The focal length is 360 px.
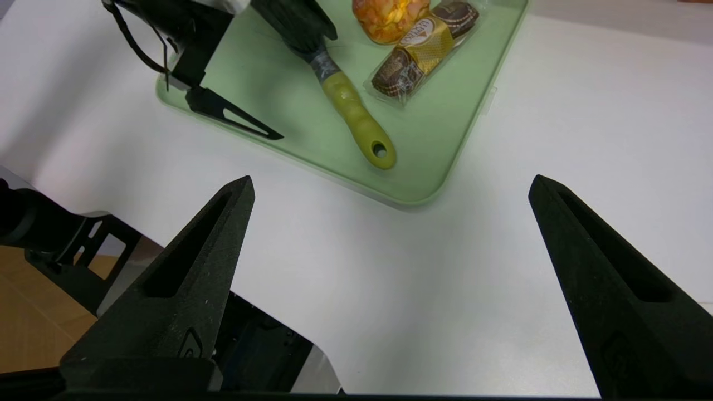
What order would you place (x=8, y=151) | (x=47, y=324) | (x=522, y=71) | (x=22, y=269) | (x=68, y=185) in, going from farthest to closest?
(x=22, y=269) > (x=47, y=324) > (x=8, y=151) > (x=68, y=185) > (x=522, y=71)

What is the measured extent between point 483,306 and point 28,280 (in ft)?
6.07

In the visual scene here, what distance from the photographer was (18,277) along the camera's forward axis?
145.6cm

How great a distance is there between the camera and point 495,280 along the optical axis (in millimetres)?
291

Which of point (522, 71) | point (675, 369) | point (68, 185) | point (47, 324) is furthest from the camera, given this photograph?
point (47, 324)

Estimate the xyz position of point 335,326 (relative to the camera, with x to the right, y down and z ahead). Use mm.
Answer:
(-21, 109, 316)

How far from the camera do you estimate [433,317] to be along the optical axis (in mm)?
296

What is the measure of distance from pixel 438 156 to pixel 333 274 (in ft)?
0.47

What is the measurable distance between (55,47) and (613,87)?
73.2 centimetres

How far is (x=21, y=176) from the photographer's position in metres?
0.49

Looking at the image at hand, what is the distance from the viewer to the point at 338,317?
1.043 feet

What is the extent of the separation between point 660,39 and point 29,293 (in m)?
1.99

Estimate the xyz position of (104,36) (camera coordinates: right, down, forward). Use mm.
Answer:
(-370, -241, 519)

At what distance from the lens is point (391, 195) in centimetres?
33.3

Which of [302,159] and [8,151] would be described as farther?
[8,151]

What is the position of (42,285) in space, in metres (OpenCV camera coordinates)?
(-1.253, 0.330, 1.416)

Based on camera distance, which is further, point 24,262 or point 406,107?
point 24,262

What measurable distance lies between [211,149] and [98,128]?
0.19m

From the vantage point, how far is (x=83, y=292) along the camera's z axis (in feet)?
1.77

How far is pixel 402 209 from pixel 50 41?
0.61 m

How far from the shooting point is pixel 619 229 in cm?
27.7

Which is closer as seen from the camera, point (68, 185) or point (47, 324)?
point (68, 185)

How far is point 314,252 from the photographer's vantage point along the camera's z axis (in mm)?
340
